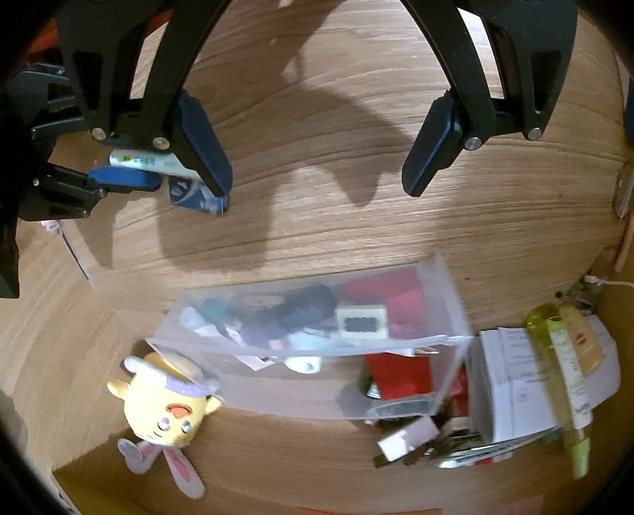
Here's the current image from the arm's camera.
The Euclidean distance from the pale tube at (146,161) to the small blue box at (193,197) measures 4.6 centimeters.
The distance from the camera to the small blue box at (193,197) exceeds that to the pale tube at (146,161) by 3.9 centimeters.
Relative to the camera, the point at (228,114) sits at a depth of 12.3 centimeters.
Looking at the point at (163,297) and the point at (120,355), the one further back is the point at (120,355).
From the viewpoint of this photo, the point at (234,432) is 33.8 centimeters away.
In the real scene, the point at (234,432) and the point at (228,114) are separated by 46.5 centimeters, point to point.
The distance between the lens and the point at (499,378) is 16.9 centimeters.
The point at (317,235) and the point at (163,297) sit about 21.4 centimeters from each other.
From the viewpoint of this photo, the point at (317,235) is 17.4 centimeters away.
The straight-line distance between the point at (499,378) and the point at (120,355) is 56.0 centimeters.
